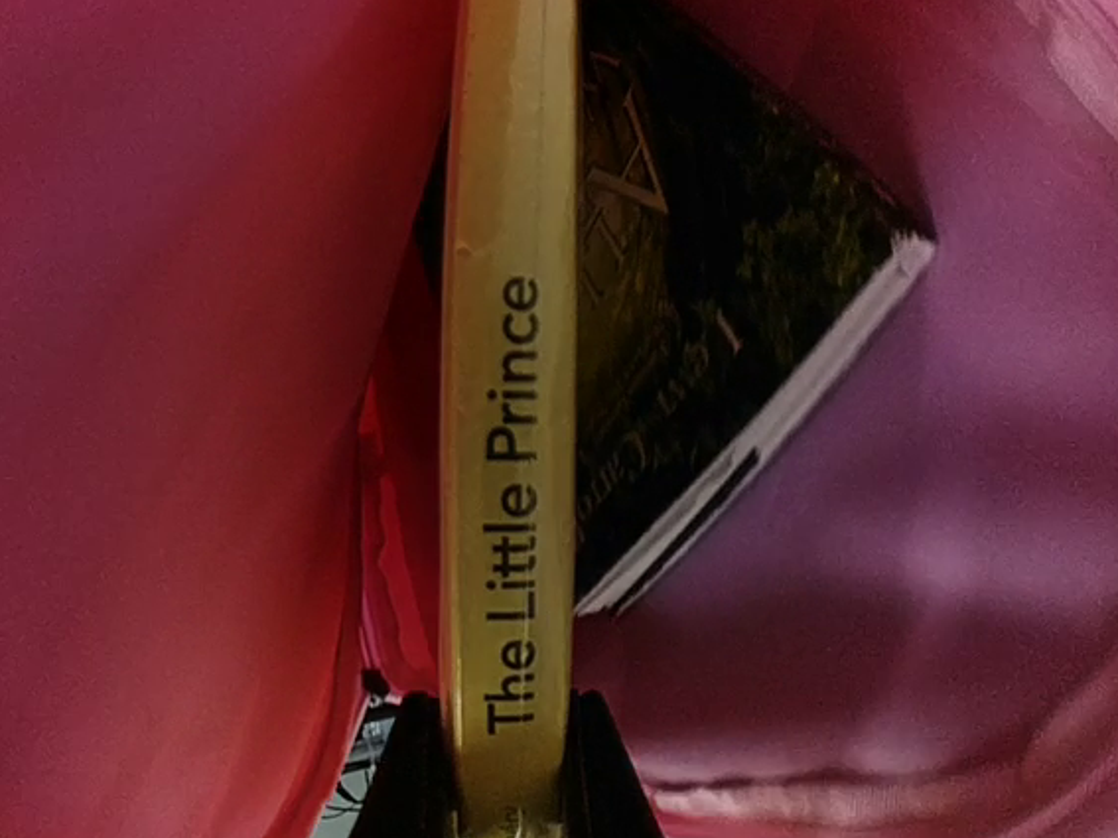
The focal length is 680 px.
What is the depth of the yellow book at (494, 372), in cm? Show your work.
Actual size ~ 1.4 cm
Edges: (442, 372), (574, 372)
Apparent size = 574 - 442 = 132 px
Depth = focal length * actual size / apparent size = 680 * 1.4 / 132 = 7.2 cm
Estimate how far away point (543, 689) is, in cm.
7.2
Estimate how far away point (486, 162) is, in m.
0.070
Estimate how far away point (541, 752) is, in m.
0.071
